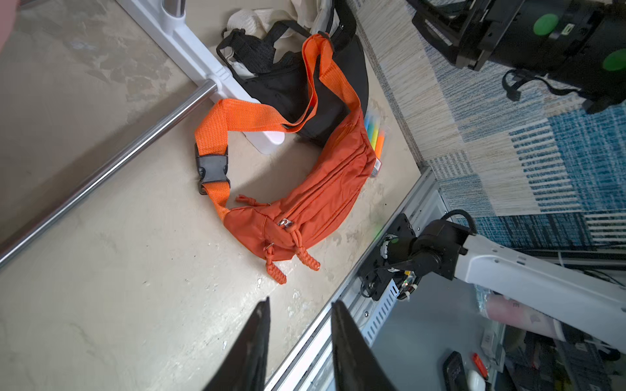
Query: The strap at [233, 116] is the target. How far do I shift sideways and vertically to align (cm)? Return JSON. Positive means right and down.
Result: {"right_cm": -9.1, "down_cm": -3.9}
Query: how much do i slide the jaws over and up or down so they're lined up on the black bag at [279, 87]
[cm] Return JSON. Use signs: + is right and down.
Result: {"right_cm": -3.6, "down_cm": -6.8}
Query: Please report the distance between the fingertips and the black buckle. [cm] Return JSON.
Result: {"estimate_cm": 24.3}
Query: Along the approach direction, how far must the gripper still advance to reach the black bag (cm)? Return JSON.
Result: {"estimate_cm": 30.3}
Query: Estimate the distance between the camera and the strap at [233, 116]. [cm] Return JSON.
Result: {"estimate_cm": 28.7}
